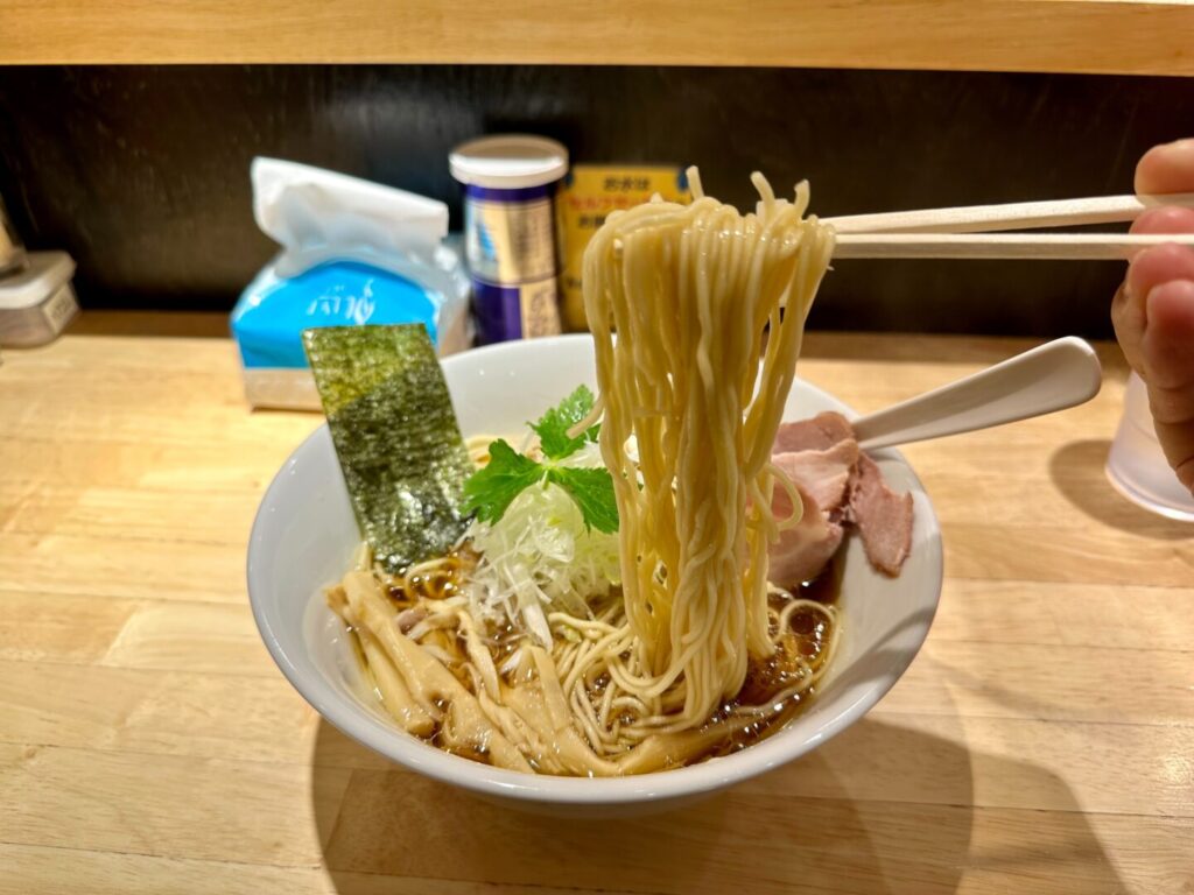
Input: Is the distance from the camera to the tissue box at (x=342, y=274) greater than the distance to the white ceramic spoon? Return a boolean.
Output: True
Input: Looking at this photo, is the point at (x=609, y=599) farther from the camera than the spice shaker bottle? Return a boolean.
Output: False
Input: Give the depth of the point at (x=540, y=584) relative to the camera.
Output: Around 45.7 centimeters.
Input: What is the depth value of the point at (x=1094, y=118)?
Output: Around 57.8 centimeters.
Input: What's the depth of the point at (x=475, y=373) in this frame?
Output: Around 50.9 centimeters.
